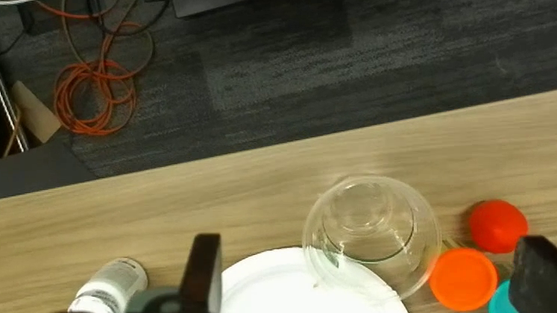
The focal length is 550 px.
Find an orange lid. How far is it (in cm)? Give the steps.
Pixel: (463, 281)
Opposite edges: (435, 265), (492, 294)
Size in pixels = sqrt((492 - 435)^2 + (294 - 265)^2) = 64 px
Actual size: about 5.1 cm
Depth = focal length * actual size / size in pixels = 550 * 5.1 / 64 = 43.8 cm
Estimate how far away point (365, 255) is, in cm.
49.8
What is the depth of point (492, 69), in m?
1.477
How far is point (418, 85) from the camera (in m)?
1.507
